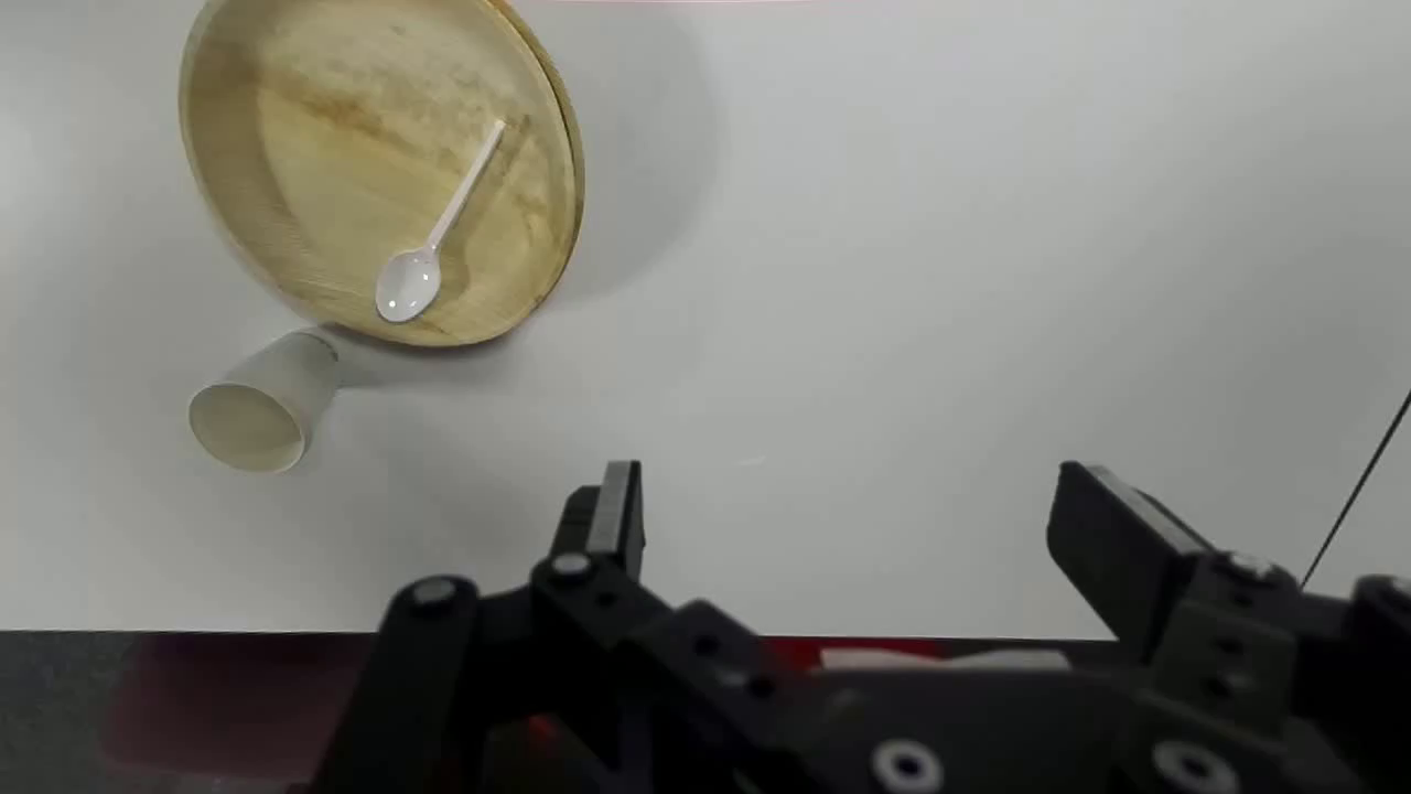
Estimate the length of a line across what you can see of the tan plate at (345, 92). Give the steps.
Actual size ≈ 25.0 cm
Edges: (194, 173), (581, 173)
Size in pixels = 581 − 194 = 387 px
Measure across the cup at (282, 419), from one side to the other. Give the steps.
Actual size ≈ 7.7 cm
Edges: (243, 362), (304, 451)
Size in pixels = √((304 − 243)² + (451 − 362)²) = 108 px
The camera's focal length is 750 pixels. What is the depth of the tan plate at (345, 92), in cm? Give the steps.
Depth = focal length × actual size / size in pixels = 750 × 25.0 / 387 = 48.4 cm
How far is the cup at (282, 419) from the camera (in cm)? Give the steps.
Depth = focal length × actual size / size in pixels = 750 × 7.7 / 108 = 53.5 cm
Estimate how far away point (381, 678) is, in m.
0.090
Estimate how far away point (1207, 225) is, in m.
0.532
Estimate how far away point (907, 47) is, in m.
0.476
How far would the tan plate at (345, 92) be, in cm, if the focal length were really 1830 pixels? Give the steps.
Depth = focal length × actual size / size in pixels = 1830 × 25.0 / 387 = 118.2 cm
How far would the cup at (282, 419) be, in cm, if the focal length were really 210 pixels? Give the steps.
Depth = focal length × actual size / size in pixels = 210 × 7.7 / 108 = 15.0 cm
